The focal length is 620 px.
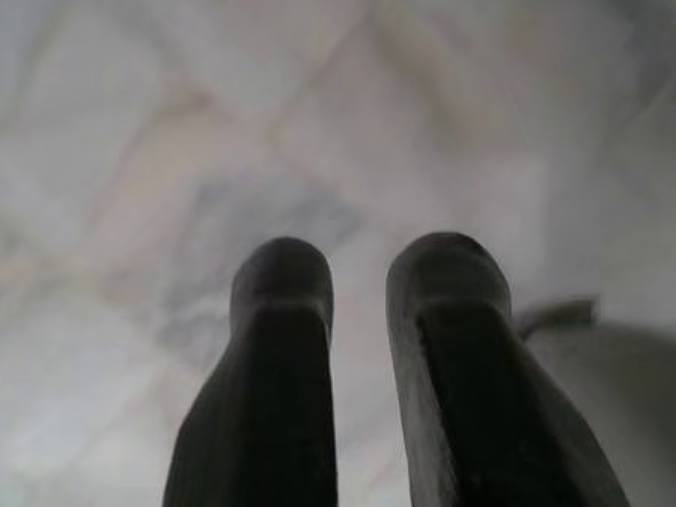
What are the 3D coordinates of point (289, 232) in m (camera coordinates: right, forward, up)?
(-0.048, 0.611, 0.021)

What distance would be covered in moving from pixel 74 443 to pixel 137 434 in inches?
2.92

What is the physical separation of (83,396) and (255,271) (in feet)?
2.075

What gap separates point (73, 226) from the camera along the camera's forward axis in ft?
2.090

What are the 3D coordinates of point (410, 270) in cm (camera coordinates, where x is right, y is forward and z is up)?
(1.0, 9.0, -0.2)

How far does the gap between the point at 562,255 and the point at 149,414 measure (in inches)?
17.54

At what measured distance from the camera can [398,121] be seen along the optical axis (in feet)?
1.941

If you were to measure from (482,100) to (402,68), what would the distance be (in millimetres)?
81

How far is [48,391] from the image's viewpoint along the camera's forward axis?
2.145ft

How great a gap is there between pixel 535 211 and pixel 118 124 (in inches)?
16.74

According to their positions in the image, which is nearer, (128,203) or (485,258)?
(485,258)

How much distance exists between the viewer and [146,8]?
61.3 centimetres

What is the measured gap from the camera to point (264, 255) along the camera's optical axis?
0.096m

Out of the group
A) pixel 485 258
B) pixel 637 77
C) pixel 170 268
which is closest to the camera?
pixel 485 258

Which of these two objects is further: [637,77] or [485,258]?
[637,77]

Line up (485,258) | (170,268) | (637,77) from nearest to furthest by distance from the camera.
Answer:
(485,258) < (637,77) < (170,268)

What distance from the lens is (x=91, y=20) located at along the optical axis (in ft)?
2.046

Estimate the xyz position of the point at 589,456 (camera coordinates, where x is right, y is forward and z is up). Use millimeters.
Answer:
(26, 65, -21)

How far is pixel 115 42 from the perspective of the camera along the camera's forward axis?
62.0 cm

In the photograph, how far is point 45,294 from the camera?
64.6 centimetres

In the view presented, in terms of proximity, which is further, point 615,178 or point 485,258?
point 615,178

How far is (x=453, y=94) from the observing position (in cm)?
58.4

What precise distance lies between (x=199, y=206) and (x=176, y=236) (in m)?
0.039
